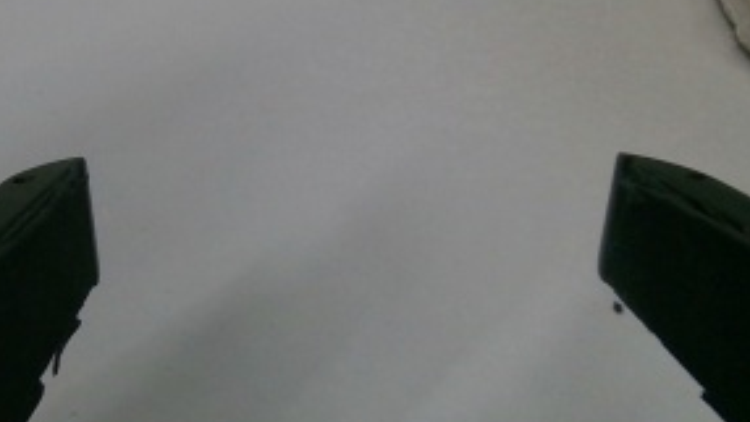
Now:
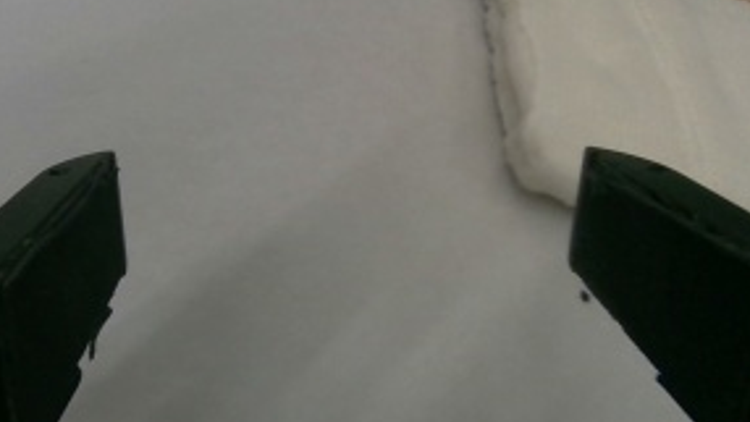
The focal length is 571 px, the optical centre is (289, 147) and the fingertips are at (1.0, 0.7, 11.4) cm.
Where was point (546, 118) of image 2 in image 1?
out of view
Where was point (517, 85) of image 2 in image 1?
out of view
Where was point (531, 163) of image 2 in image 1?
out of view
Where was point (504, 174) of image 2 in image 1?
[738, 51]
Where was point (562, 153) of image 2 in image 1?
out of view
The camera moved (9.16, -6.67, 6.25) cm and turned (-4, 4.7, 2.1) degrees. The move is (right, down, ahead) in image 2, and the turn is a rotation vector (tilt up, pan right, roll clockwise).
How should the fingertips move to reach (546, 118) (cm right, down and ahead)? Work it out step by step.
Match in image 1: out of view, so can't triangulate
Depth by eye: about 15.7 cm
Right of the camera = (x - centre x) * depth / focal length = (546 - 289) * 15.7 / 571 = 7.1 cm
Down from the camera = (y - centre y) * depth / focal length = (118 - 147) * 15.7 / 571 = -0.8 cm
From the fingertips = (right, down, depth) - fingertips = (7.1, -0.8, 15.7) - (1.0, 0.7, 11.4) = (6.1, -1.5, 4.3) cm
Between the fingers? no
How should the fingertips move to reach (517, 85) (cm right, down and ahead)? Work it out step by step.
Match in image 1: out of view, so can't triangulate
Depth by eye: about 16.8 cm
Right of the camera = (x - centre x) * depth / focal length = (517 - 289) * 16.8 / 571 = 6.7 cm
Down from the camera = (y - centre y) * depth / focal length = (85 - 147) * 16.8 / 571 = -1.8 cm
From the fingertips = (right, down, depth) - fingertips = (6.7, -1.8, 16.8) - (1.0, 0.7, 11.4) = (5.7, -2.5, 5.4) cm
Between the fingers? no
